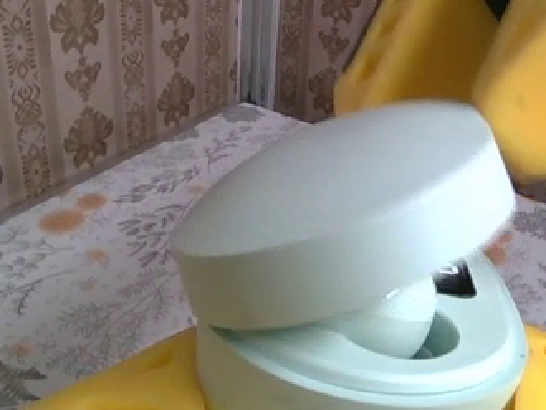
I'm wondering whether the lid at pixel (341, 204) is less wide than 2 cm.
No.

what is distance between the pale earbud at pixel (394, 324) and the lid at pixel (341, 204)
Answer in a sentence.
Taking depth into account, the pale earbud at pixel (394, 324) and the lid at pixel (341, 204) are 1.4 cm apart.

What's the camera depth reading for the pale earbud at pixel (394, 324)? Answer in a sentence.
Measured from the camera, the pale earbud at pixel (394, 324) is 6.6 cm away.

